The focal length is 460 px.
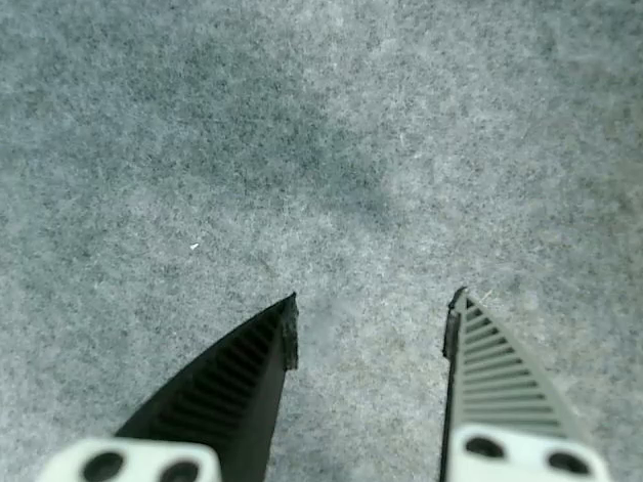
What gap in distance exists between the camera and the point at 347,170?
0.499 ft

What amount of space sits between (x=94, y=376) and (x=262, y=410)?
0.329ft

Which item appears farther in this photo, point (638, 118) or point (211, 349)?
point (638, 118)

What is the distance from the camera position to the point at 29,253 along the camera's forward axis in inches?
6.57

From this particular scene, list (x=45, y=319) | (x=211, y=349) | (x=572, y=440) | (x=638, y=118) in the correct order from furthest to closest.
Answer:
1. (x=45, y=319)
2. (x=638, y=118)
3. (x=211, y=349)
4. (x=572, y=440)

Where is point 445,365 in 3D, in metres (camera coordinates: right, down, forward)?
(0.043, 0.043, 0.160)

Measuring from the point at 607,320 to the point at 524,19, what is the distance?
0.101 m

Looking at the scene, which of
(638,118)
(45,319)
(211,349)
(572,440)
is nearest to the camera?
(572,440)

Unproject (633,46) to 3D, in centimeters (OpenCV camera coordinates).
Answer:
(9.7, -6.1, 14.3)

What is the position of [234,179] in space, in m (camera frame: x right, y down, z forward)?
(-0.029, -0.021, 0.156)

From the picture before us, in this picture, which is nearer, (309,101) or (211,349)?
(211,349)

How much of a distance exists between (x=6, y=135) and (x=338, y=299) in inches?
5.04

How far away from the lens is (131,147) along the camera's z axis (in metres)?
0.158

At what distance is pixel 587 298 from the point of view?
0.154 m

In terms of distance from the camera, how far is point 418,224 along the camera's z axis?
0.153 metres

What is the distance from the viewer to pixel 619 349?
0.155 metres

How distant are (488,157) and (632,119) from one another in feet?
0.151

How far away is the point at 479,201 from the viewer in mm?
152

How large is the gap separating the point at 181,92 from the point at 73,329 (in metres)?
0.094

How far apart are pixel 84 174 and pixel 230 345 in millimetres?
94

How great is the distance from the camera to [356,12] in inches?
5.75

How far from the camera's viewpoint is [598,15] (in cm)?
14.2

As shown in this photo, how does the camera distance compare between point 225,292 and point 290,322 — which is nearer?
point 290,322
